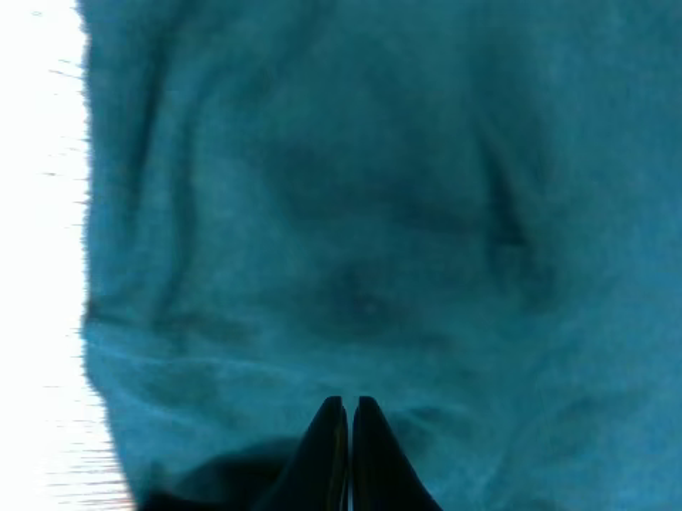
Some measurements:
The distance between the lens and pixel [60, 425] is 11 cm.
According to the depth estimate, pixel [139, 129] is 10 cm from the camera.
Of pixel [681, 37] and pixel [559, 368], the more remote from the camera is pixel [559, 368].
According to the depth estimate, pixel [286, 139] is 11 cm from the camera.
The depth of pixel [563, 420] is 15 cm.
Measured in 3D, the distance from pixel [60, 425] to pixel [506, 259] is 12 cm.
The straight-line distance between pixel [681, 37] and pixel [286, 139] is 11 cm.
